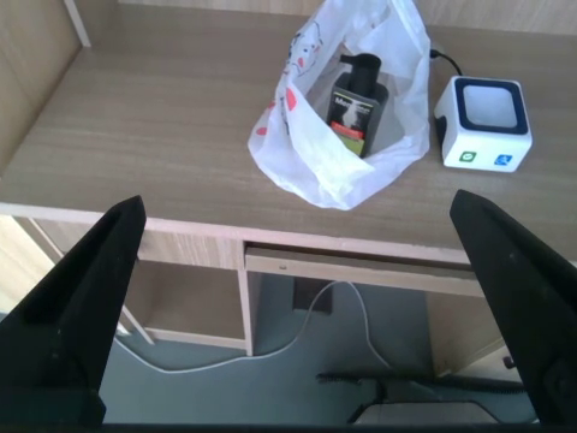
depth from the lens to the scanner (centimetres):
50.8
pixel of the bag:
<289, 143>
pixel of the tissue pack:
not found
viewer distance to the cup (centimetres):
no cup in view
